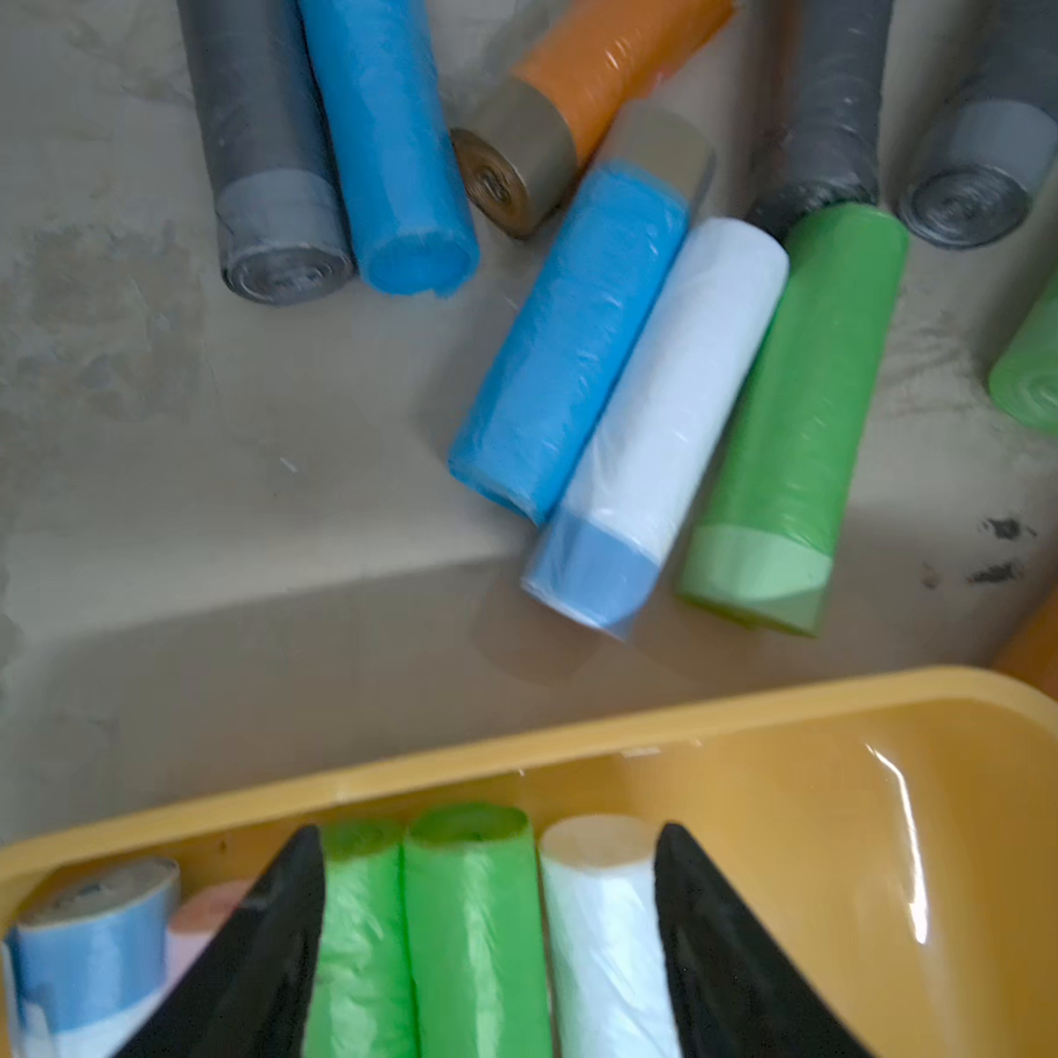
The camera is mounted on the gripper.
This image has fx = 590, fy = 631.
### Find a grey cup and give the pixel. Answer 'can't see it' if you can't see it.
can't see it

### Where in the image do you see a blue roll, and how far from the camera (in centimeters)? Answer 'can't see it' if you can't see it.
566,337, 21.0 cm

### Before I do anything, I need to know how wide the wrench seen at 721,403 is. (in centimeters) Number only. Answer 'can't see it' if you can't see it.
can't see it

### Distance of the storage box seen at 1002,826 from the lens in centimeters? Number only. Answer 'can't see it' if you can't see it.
20.2

